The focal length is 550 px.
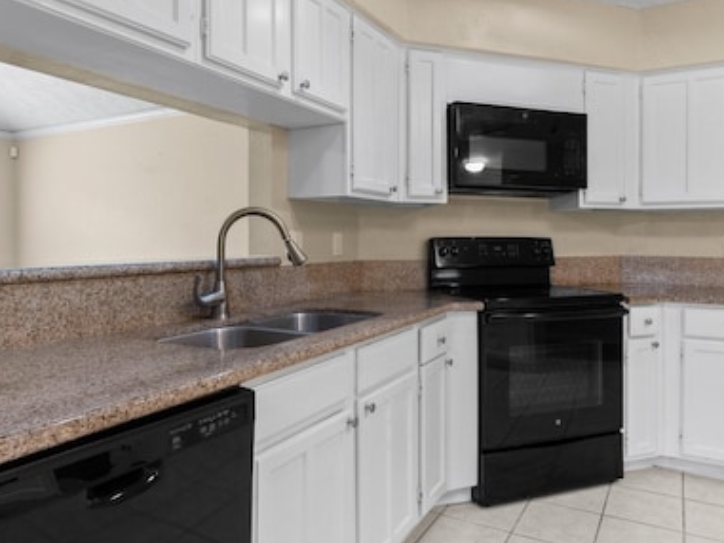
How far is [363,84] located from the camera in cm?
242

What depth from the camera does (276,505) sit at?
1388 mm

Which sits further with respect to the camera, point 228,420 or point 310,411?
point 310,411

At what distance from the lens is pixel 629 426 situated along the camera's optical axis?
2638mm

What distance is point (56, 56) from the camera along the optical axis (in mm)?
1601

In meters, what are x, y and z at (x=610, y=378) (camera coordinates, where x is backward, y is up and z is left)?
(-2.57, -0.52, -1.22)

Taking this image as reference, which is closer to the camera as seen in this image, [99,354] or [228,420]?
[228,420]

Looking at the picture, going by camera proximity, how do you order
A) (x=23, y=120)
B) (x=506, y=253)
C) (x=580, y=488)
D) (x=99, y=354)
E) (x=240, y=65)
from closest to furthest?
(x=99, y=354), (x=240, y=65), (x=23, y=120), (x=580, y=488), (x=506, y=253)

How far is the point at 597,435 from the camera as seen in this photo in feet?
8.41

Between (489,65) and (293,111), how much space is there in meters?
1.25

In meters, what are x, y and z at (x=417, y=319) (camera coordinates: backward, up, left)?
(-2.06, -0.18, -0.22)

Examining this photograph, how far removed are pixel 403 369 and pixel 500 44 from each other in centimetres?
184

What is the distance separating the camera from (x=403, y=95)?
2.69 m

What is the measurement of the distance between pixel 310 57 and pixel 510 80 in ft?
4.24

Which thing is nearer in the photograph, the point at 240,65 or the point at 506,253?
the point at 240,65

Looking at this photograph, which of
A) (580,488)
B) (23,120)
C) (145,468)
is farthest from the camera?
(580,488)

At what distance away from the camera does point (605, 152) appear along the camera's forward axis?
2939mm

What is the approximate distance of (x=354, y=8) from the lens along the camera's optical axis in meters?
2.31

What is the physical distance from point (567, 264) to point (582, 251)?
140 mm

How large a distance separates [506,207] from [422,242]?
21.8 inches

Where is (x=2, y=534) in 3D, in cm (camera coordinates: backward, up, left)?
(-85, -37, 50)

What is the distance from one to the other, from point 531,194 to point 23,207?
8.04ft

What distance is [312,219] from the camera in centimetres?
270
